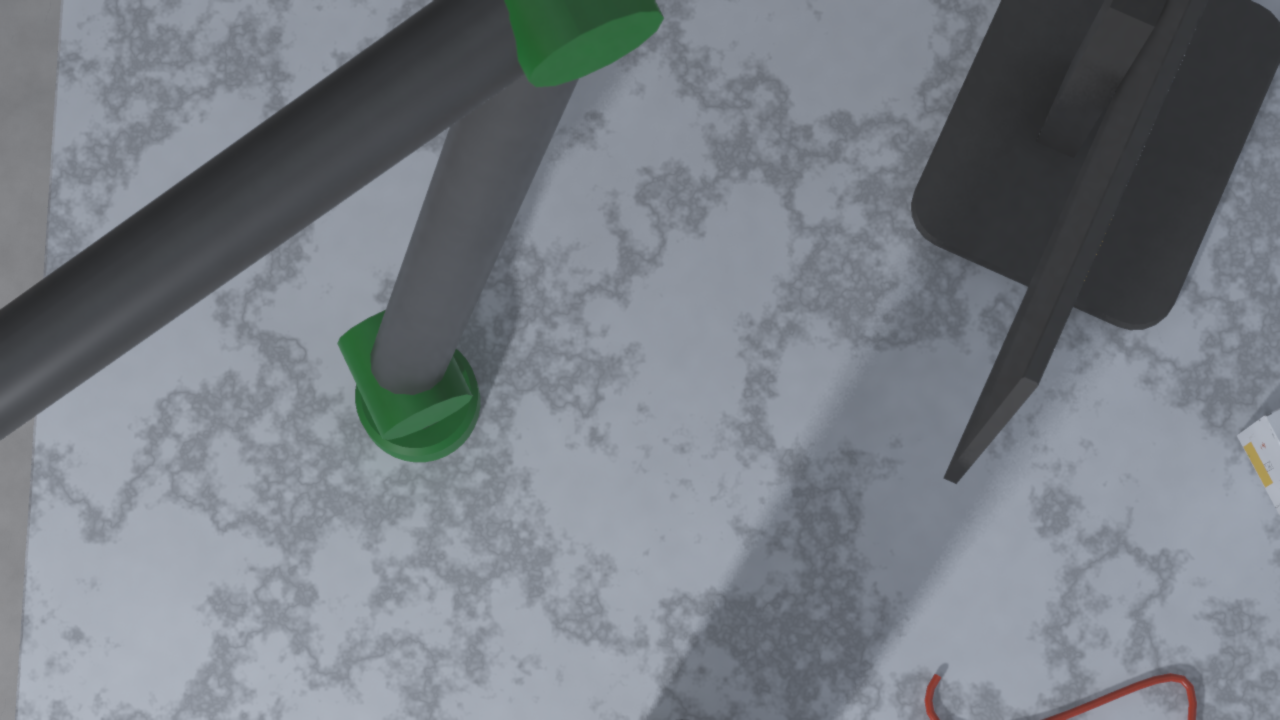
[INFO] line length the surface at [399, 547] to the surface at [1219, 136]: 55 centimeters
[INFO] line length the surface at [1215, 197] to the surface at [1023, 412]: 18 centimeters
[INFO] line length the surface at [1196, 90] to the surface at [304, 574]: 61 centimeters
[INFO] viewer distance to the surface at [1219, 136]: 171 centimeters
[INFO] lens-to-surface at [1215, 197] distance: 170 centimeters
[INFO] distance camera to the surface at [1196, 90]: 171 centimeters
[INFO] the surface at [304, 574] z-depth: 167 centimeters
